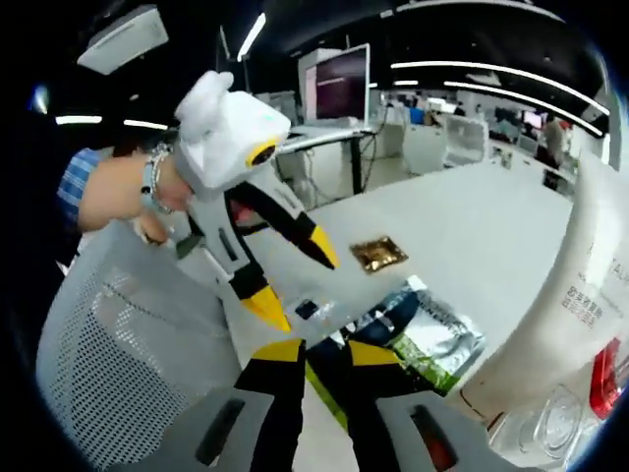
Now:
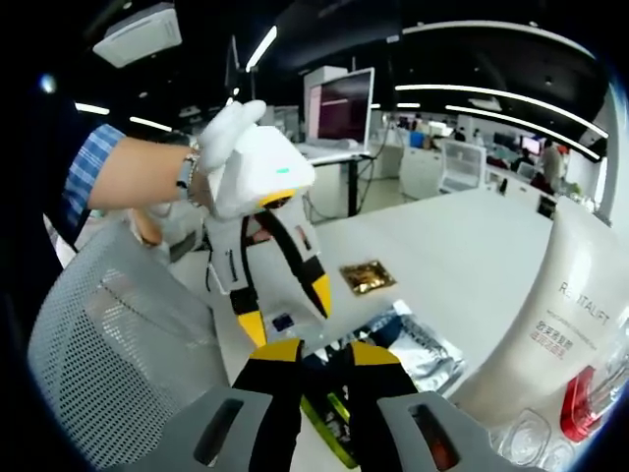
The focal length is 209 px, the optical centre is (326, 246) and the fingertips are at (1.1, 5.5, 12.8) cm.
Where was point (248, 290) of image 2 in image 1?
[252, 268]
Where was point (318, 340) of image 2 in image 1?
[333, 322]
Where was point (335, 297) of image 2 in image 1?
[346, 276]
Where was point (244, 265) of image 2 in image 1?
[240, 241]
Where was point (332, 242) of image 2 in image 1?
[340, 221]
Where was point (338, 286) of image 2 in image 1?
[349, 265]
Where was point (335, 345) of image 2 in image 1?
[351, 327]
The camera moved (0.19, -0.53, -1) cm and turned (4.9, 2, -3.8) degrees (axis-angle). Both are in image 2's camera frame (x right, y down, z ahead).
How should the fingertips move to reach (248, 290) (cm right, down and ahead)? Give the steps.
Match in image 1: (252, 268)
Lens distortion: small
Corrected for the turn = (252, 268) rotated by (-4.9, -2, 3.8) degrees = (241, 281)
Parallax in y = 281 - 290 = -9 px, too small to triangulate
Estimated depth ≈ 16.6 cm
Right of the camera ≈ -6.7 cm
Down from the camera ≈ 3.8 cm
From the fingertips = (right, down, depth) - fingertips = (-6.7, 3.8, 16.6) - (1.1, 5.5, 12.8) = (-7.8, -1.7, 3.8) cm
If I closed now, would that point be between the fingertips? no
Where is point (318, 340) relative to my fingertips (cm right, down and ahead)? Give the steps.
Match in image 1: (333, 322)
Lens distortion: small
Corrected for the turn = (333, 322) rotated by (-4.9, -2, 3.8) degrees = (320, 343)
Parallax in y = 343 - 340 = 3 px, too small to triangulate
Estimated depth ≈ 20.5 cm
Right of the camera ≈ -0.8 cm
Down from the camera ≈ 10.0 cm
From the fingertips = (right, down, depth) - fingertips = (-0.8, 10.0, 20.5) - (1.1, 5.5, 12.8) = (-1.9, 4.5, 7.7) cm
If I closed now, would that point be between the fingertips? no
